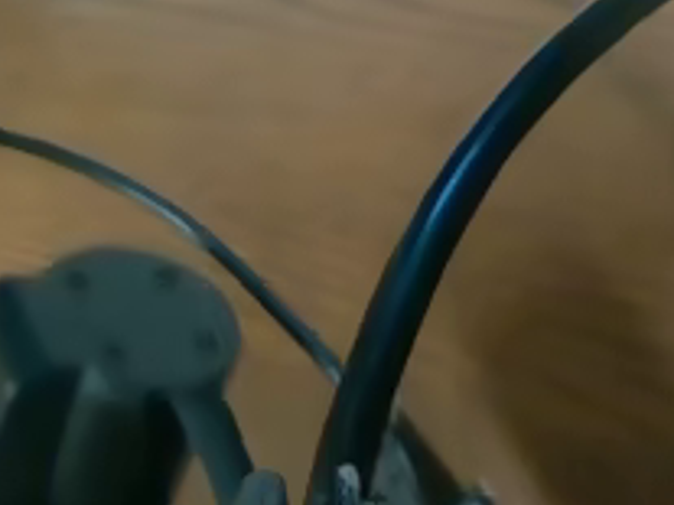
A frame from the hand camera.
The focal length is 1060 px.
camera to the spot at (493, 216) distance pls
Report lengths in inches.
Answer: Approximately 21.7 inches.
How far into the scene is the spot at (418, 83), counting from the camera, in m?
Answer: Approximately 0.609 meters.
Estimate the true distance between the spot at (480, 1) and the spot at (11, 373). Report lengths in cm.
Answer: Approximately 42.3 centimeters.
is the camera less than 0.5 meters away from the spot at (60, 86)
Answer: No.
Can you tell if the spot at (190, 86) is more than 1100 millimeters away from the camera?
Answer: No.
